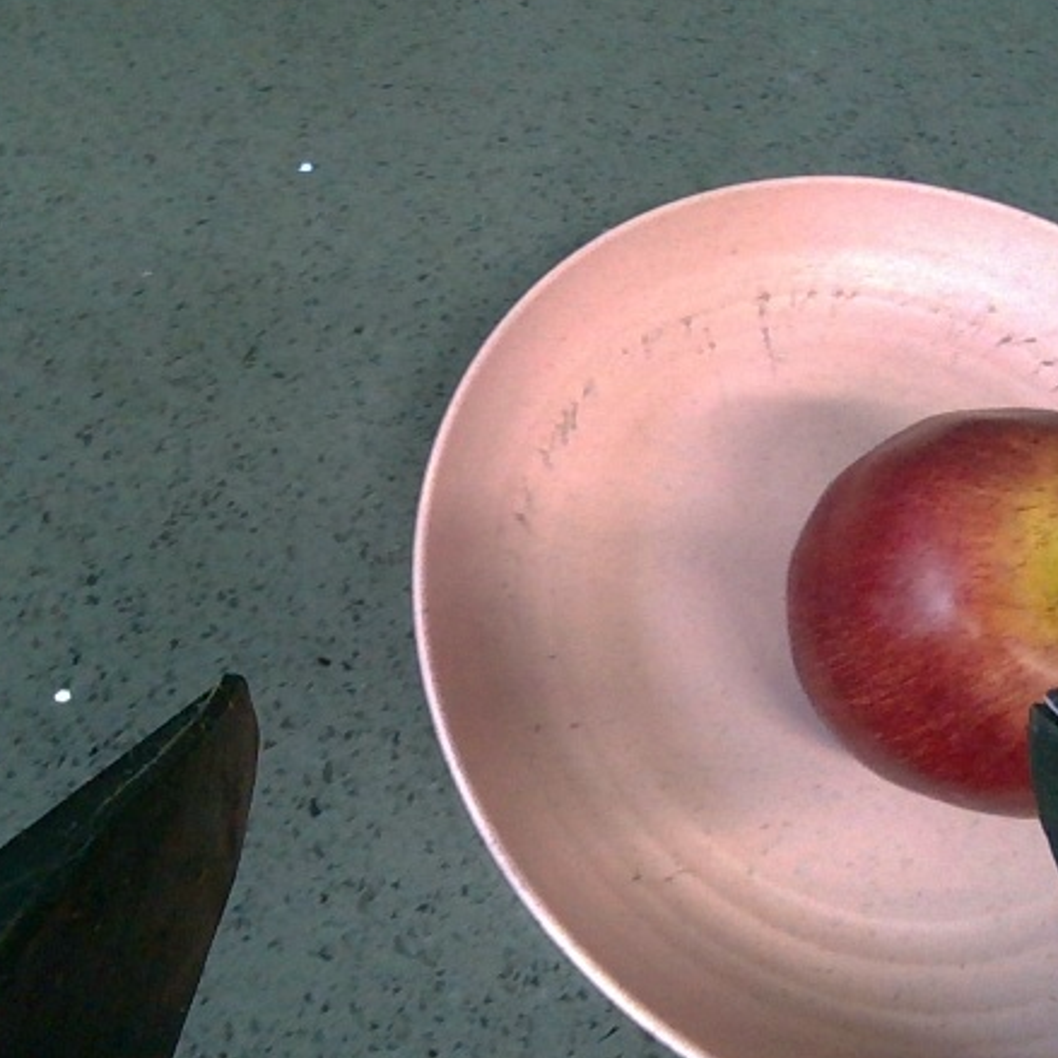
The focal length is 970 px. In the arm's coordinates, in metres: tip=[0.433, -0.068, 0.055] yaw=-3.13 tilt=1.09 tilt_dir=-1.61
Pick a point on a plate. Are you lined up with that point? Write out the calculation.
Plate: pixel (796, 917)
Spot straight below the gripper: (538, 888)
Offset right in the picture: about 0.056 m
Offset up in the picture: about 0.000 m
Picture right, in the arm's axes = (cos(yaw), sin(yaw)) = (cos(-3.13), sin(-3.13)) = (-1.000, -0.012)
Picture up, in the arm's axes = (-sin(yaw), cos(yaw)) = (0.012, -1.000)
Move = offset right * picture right + offset up * picture up = 0.056 * (-1.000, -0.012) + 0.000 * (0.012, -1.000) = (-0.056, -0.001) m
Target = tip + move = (0.433, -0.068) + (-0.056, -0.001) = (0.377, -0.069) m
Distance to move = sqrt((-0.056)^2 + (-0.001)^2) = 0.056 m
Lined up (within 0.02 m)? 0.056 >= 0.02, so no
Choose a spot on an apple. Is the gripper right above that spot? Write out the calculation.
Apple: pixel (1006, 555)
Spot straight below the gripper: (538, 888)
Offset right in the picture: about 0.073 m
Offset up in the picture: about 0.045 m
Picture right, in the arm's axes = (cos(yaw), sin(yaw)) = (cos(-3.13), sin(-3.13)) = (-1.000, -0.012)
Picture up, in the arm's axes = (-sin(yaw), cos(yaw)) = (0.012, -1.000)
Move = offset right * picture right + offset up * picture up = 0.073 * (-1.000, -0.012) + 0.045 * (0.012, -1.000) = (-0.072, -0.046) m
Target = tip + move = (0.433, -0.068) + (-0.072, -0.046) = (0.361, -0.114) m
Distance to move = sqrt((-0.072)^2 + (-0.046)^2) = 0.085 m
Lined up (within 0.02 m)? 0.085 >= 0.02, so no
